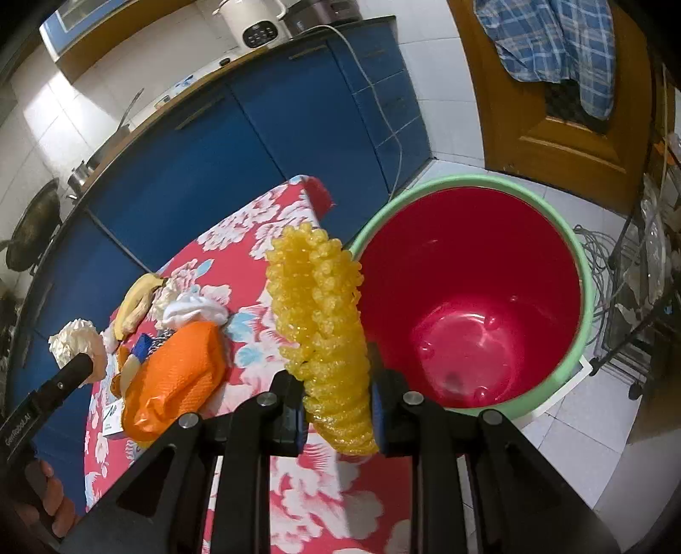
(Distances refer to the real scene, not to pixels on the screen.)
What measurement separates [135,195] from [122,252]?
148mm

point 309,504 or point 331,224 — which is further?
point 331,224

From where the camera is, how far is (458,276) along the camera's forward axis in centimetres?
36.7

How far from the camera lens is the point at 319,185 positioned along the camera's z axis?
0.454m

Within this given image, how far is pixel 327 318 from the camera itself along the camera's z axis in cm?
8.3

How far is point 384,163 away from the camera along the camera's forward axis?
0.988 meters

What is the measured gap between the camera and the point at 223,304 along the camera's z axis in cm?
27.7

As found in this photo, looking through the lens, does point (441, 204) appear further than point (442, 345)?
No

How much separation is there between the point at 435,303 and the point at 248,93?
687 millimetres

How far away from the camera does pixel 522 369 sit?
0.999ft

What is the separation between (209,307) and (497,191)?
1.048 feet

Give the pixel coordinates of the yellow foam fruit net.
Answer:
(319, 315)

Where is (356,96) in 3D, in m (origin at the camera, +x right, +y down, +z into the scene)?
(0.065, -0.663, 0.760)

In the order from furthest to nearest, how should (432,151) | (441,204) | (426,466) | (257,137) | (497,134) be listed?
(432,151) > (497,134) > (257,137) > (441,204) > (426,466)

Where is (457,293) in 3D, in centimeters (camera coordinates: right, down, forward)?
(19.6, 1.9, 39.9)

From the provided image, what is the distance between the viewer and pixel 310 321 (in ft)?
0.274

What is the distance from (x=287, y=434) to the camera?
0.066 meters
